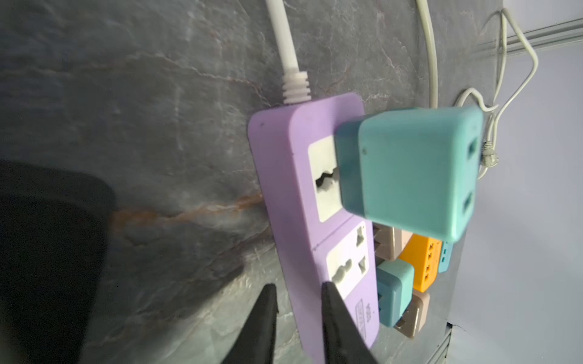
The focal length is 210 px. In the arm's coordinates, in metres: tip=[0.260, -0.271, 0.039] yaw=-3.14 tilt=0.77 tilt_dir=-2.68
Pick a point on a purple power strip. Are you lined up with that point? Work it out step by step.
Purple power strip: at (284, 196)
Where the gripper would land if lowered vertically: (262, 271)
Gap right in the image: about -0.002 m
Gap up in the image: about 0.044 m
Image right, in the arm's axes = (cos(yaw), sin(yaw)) = (cos(-3.14), sin(-3.14)) = (-1.000, -0.002)
Image up, in the arm's axes = (-sin(yaw), cos(yaw)) = (0.002, -1.000)
Move = gap right * image right + gap up * image up = -0.002 * (-1.000, -0.002) + 0.044 * (0.002, -1.000) = (0.002, -0.044) m
New position = tip + move = (0.260, -0.271) + (0.002, -0.044) = (0.262, -0.315) m
Distance to move = sqrt(0.002^2 + (-0.044)^2) = 0.044 m
Lined up (within 0.02 m)? 0.044 >= 0.02, so no
